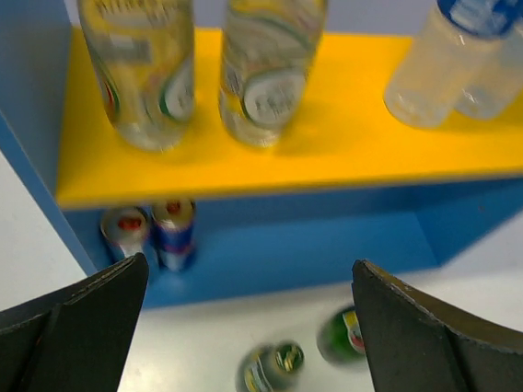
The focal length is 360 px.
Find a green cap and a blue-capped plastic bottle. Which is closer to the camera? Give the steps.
Green cap: at (289, 356), depth ≈ 30.8 cm
Blue-capped plastic bottle: at (463, 31), depth ≈ 27.3 cm
Compare the depths: 27.3 < 30.8
Closer: blue-capped plastic bottle
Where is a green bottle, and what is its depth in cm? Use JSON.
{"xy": [341, 344], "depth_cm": 42.7}
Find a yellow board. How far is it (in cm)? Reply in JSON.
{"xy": [344, 142], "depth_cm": 31.9}
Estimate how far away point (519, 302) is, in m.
0.593
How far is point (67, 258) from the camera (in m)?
0.501
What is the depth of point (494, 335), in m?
0.073
